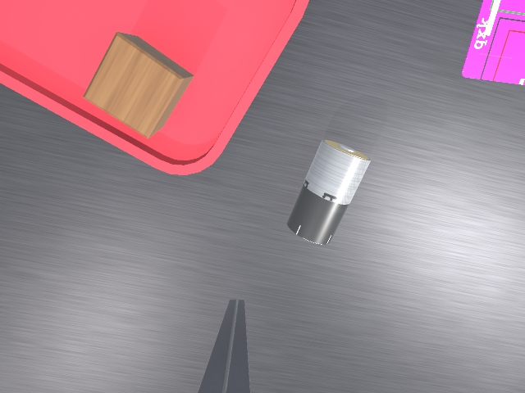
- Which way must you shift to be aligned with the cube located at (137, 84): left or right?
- Left.
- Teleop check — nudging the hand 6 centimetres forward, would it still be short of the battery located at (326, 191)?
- Yes.
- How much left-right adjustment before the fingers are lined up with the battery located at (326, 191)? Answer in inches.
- 2 inches to the right.
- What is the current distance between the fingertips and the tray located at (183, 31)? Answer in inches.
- 6 inches.
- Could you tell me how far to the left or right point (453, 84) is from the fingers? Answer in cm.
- 13 centimetres to the right.
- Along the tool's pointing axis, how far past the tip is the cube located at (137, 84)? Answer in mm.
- 86 millimetres.
